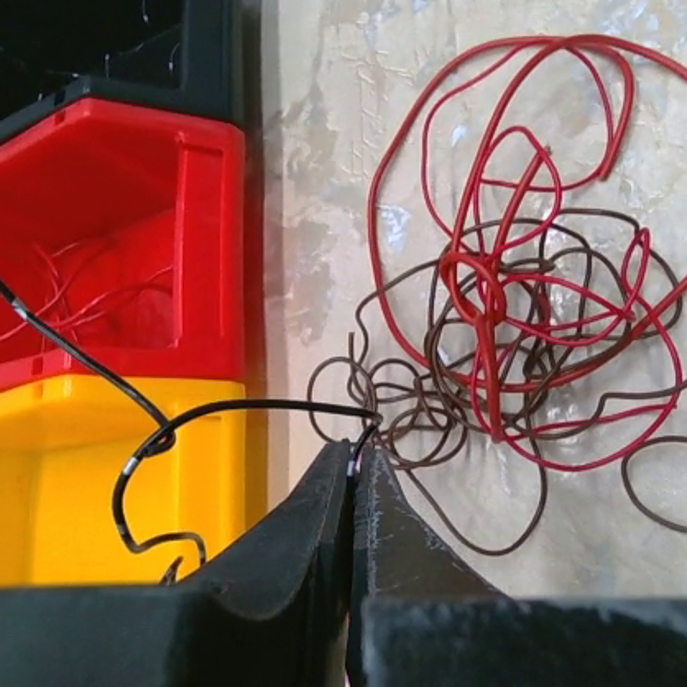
In the frame, are the jaws right or left of the black bin seen at (43, 30)?
A: left
B: right
B
Would the red bin seen at (106, 211) be close enough for the gripper if its fingertips can move just 5.4in?
A: Yes
B: No
B
For the red bin seen at (106, 211) to reach the black bin seen at (43, 30), which vertical direction in the image does it need to move?
A: down
B: up
B
Is 21in of forward travel enough to carry the fingertips beyond the point where they line up with the black bin seen at (43, 30)?
A: No
B: Yes
B
